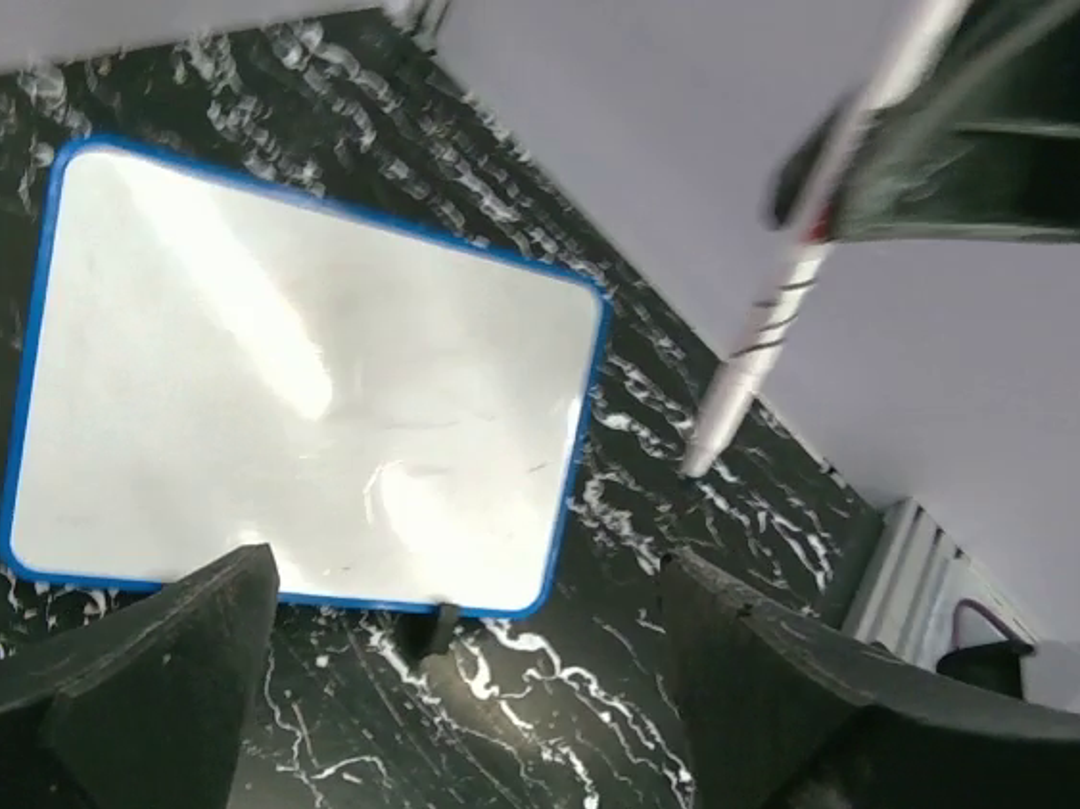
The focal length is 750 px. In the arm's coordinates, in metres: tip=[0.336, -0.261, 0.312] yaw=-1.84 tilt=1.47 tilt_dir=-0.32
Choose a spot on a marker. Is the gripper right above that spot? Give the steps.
Marker: pixel (914, 39)
Where the gripper would land: (214, 799)
Gap right in the image ~ 0.067 m
Gap up in the image ~ 0.103 m
Image right, in the arm's axes = (cos(yaw), sin(yaw)) = (cos(-1.84), sin(-1.84)) = (-0.266, -0.964)
Image up, in the arm's axes = (-sin(yaw), cos(yaw)) = (0.964, -0.266)
Move = gap right * image right + gap up * image up = 0.067 * (-0.266, -0.964) + 0.103 * (0.964, -0.266) = (0.081, -0.092) m
New position = tip + move = (0.336, -0.261) + (0.081, -0.092) = (0.417, -0.353) m
Length of the move = sqrt(0.081**2 + (-0.092)**2) = 0.123 m
Lined up (within 0.02 m)? 0.123 >= 0.02, so no
